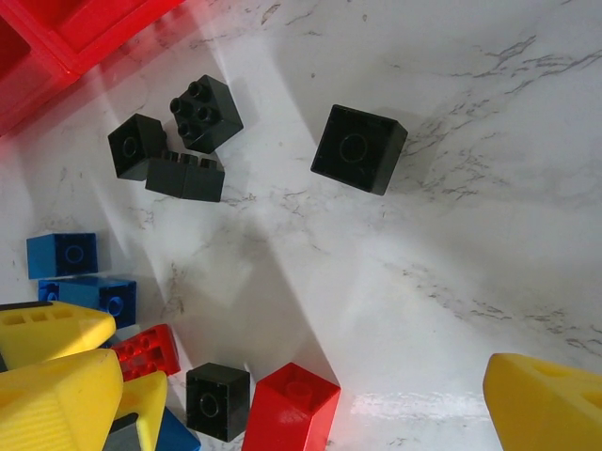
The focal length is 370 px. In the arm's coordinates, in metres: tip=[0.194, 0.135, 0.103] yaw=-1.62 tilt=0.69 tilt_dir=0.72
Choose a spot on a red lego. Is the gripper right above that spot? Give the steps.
Red lego: at (293, 408)
Spot straight below the gripper: (402, 313)
Offset right in the picture ≈ -0.039 m
Offset up in the picture ≈ -0.041 m
Picture right, in the arm's axes = (cos(yaw), sin(yaw)) = (cos(-1.62), sin(-1.62)) = (-0.049, -0.999)
Picture up, in the arm's axes = (-sin(yaw), cos(yaw)) = (0.999, -0.049)
Move = offset right × picture right + offset up × picture up = -0.039 × (-0.049, -0.999) + (-0.041) × (0.999, -0.049) = (-0.039, 0.041) m
Target = tip + move = (0.194, 0.135) + (-0.039, 0.041) = (0.155, 0.176) m
Distance to move = √((-0.039)² + 0.041²) = 0.057 m
Lined up (within 0.02 m)? 0.057 ≥ 0.02, so no
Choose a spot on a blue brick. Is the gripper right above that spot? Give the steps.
Blue brick: at (55, 254)
Spot straight below the gripper: (402, 313)
Offset right in the picture ≈ -0.237 m
Offset up in the picture ≈ 0.024 m
Picture right, in the arm's axes = (cos(yaw), sin(yaw)) = (cos(-1.62), sin(-1.62)) = (-0.049, -0.999)
Picture up, in the arm's axes = (-sin(yaw), cos(yaw)) = (0.999, -0.049)
Move = offset right × picture right + offset up × picture up = -0.237 × (-0.049, -0.999) + 0.024 × (0.999, -0.049) = (0.036, 0.236) m
Target = tip + move = (0.194, 0.135) + (0.036, 0.236) = (0.230, 0.371) m
Distance to move = √(0.036² + 0.236²) = 0.239 m
Lined up (within 0.02 m)? 0.239 ≥ 0.02, so no
